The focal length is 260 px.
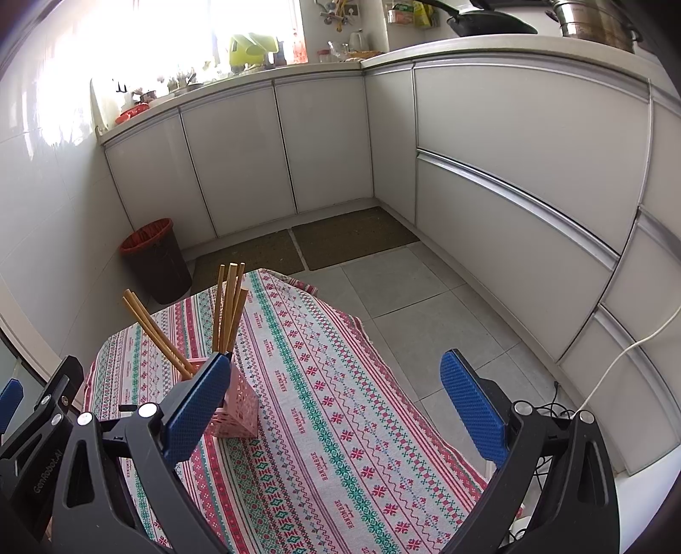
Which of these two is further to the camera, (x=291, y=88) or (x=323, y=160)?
(x=323, y=160)

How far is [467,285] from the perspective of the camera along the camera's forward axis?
0.832 metres

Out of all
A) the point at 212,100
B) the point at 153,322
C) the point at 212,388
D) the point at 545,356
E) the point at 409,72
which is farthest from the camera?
the point at 212,100

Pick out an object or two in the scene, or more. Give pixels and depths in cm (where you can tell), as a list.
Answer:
- chopsticks [230,307]
- white cable [614,364]
- holder [236,411]: 25.6 cm

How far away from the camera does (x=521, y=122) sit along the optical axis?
37.4cm

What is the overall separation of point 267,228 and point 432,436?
1.138m

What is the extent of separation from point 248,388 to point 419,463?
0.236 m

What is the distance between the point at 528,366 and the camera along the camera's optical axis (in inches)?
21.81

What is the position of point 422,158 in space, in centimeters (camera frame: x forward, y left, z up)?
(78.4, -28.9, 41.7)

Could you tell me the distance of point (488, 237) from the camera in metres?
0.624

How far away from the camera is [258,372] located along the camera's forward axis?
0.377 meters

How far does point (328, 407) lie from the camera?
1.062 feet

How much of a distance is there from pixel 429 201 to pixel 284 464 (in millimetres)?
863

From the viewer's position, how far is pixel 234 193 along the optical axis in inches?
41.16

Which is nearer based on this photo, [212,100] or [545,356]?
[545,356]

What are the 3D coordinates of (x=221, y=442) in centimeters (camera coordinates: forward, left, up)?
(28.9, 15.8, -22.1)

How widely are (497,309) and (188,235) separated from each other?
1284 mm

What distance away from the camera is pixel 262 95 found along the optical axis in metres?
0.826
